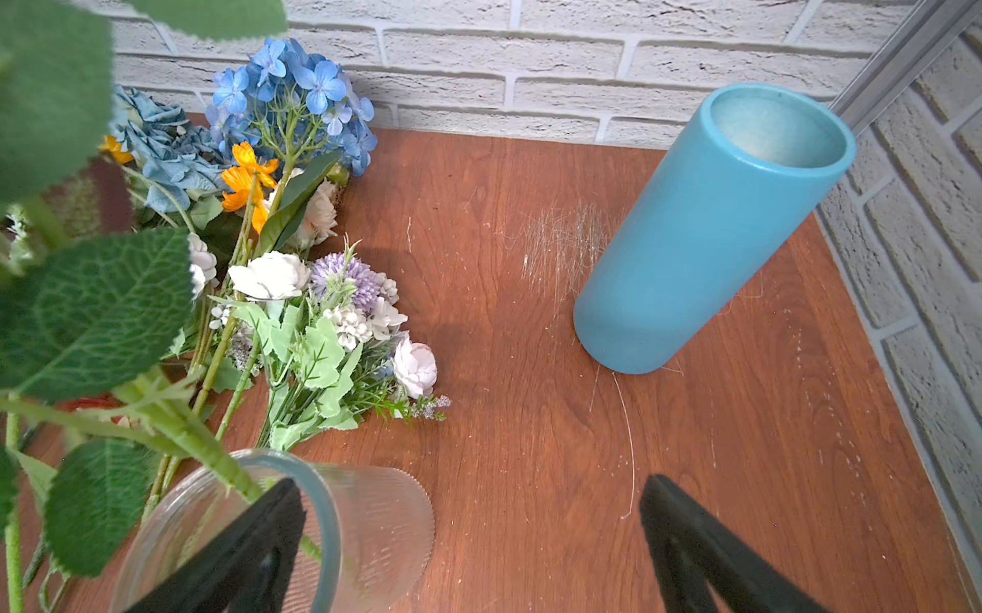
**Question:** Which way, right or left, would the white bloom at pixel (274, 277) travel in the picture if someone kicked it straight away from the blue vase at pixel (632, 305)?
**Answer:** left

**Question:** With pixel x growing to the right, is the x of the white bloom at pixel (274, 277) minus the x of the blue vase at pixel (632, 305) negative or positive?
**Answer:** negative

**Question:** In the camera's view, which way, right or left, should the green stem at pixel (253, 354) be pushed to move it away from the gripper?
**Answer:** left

